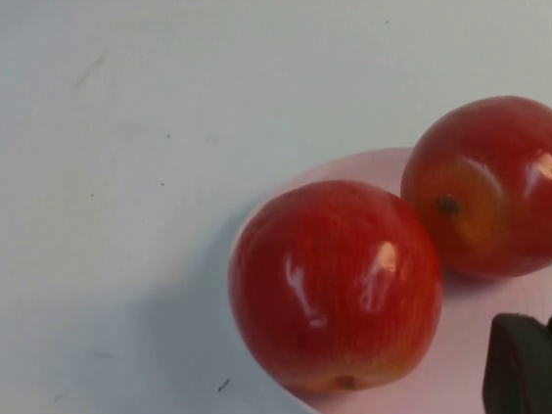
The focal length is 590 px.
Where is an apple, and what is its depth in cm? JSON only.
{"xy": [336, 273], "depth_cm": 19.3}
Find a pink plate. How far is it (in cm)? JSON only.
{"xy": [432, 410], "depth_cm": 23.9}
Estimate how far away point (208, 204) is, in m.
0.340
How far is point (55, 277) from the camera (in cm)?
30.1
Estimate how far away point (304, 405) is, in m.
0.232
